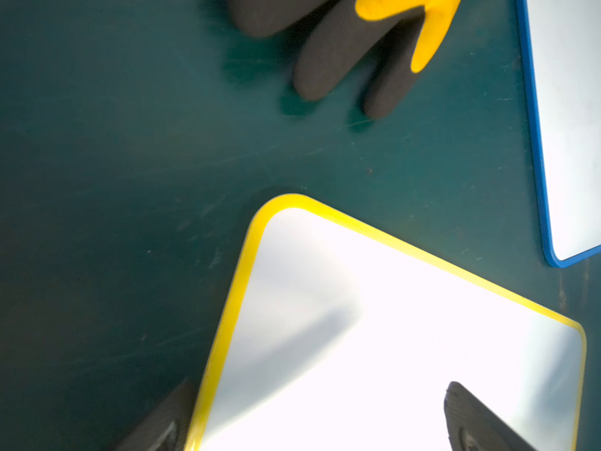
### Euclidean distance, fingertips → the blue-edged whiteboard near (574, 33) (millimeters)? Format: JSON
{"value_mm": 331}

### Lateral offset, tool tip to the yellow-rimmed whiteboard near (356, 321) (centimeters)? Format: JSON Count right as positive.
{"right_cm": 1.9}

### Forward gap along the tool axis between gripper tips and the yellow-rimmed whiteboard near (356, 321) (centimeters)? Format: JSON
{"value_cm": 3.3}

